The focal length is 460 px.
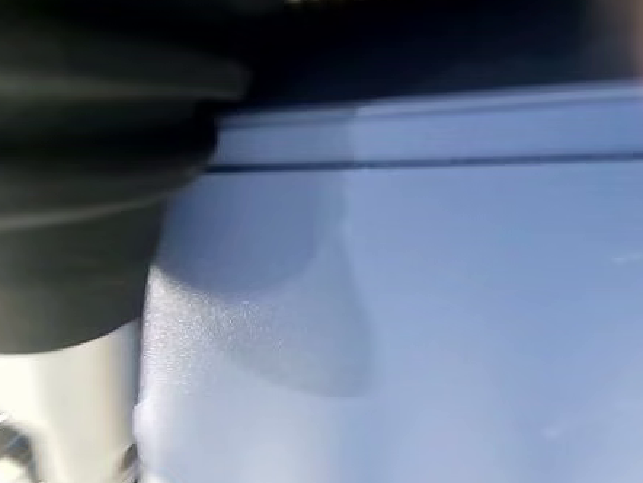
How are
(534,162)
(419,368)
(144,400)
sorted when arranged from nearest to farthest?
1. (534,162)
2. (419,368)
3. (144,400)

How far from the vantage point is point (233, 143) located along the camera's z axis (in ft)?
0.310

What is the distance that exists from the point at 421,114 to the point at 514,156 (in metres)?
0.018

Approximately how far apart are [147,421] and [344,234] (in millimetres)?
128

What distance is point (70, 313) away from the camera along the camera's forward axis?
8.1 centimetres

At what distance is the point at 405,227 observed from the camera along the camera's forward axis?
10.1 centimetres

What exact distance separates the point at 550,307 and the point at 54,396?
0.113m

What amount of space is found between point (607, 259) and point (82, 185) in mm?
101

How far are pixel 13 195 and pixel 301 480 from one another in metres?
0.154

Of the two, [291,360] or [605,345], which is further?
[291,360]

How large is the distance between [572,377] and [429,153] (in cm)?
7.0

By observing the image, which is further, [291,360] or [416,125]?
[291,360]

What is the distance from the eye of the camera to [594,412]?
121 mm

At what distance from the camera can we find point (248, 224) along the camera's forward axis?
0.351 ft

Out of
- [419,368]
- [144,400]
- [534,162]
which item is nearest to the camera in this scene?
[534,162]

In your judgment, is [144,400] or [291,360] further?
[144,400]

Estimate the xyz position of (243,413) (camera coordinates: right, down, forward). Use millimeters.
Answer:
(-27, 60, 156)

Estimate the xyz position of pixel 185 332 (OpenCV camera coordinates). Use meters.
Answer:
(-0.042, 0.028, 0.137)

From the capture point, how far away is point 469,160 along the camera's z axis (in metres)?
0.090

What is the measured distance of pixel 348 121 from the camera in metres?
0.089

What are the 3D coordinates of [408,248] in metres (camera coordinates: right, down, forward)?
(0.019, 0.002, 0.105)

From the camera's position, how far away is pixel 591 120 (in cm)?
8.0

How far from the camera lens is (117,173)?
64mm
